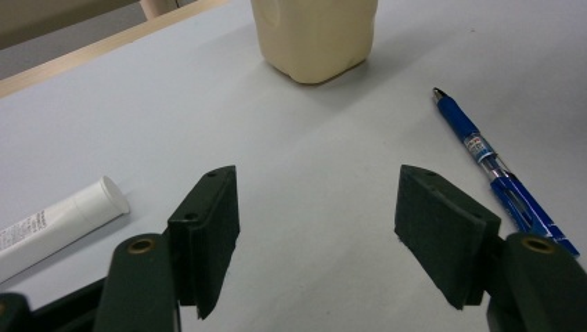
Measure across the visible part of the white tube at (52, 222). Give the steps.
Actual span ≈ 2.4 cm
Opposite edges: (45, 209), (65, 245)
Apparent span = √((65 − 45)² + (245 − 209)²) = 41 px
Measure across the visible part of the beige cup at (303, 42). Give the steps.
Actual span ≈ 9.5 cm
Opposite edges: (259, 42), (371, 42)
Apparent span = 371 − 259 = 112 px
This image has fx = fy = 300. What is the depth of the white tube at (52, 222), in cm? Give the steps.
Depth = focal length × actual span / apparent span = 300 × 2.4 / 41 = 17.6 cm
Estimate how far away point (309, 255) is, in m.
0.16
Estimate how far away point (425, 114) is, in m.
0.23
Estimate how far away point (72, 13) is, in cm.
127.8
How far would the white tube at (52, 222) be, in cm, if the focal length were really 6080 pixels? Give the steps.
Depth = focal length × actual span / apparent span = 6080 × 2.4 / 41 = 355.9 cm
